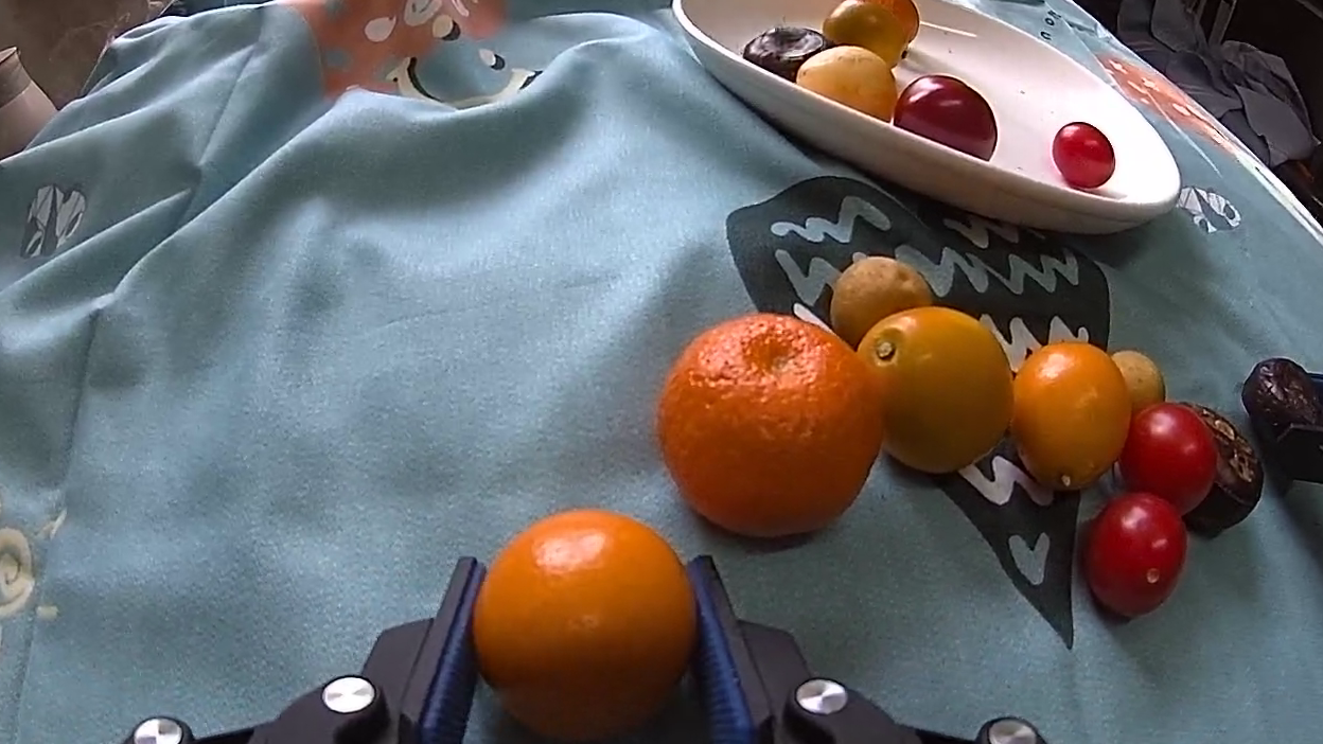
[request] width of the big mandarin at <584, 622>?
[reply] To fit around the big mandarin at <584, 622>, the fingers should spread 4 cm.
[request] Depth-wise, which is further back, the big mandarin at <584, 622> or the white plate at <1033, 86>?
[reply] Of the pair the big mandarin at <584, 622> and the white plate at <1033, 86>, the one farther out is the white plate.
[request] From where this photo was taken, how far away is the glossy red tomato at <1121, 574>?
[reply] The glossy red tomato at <1121, 574> sits 10 cm from the camera.
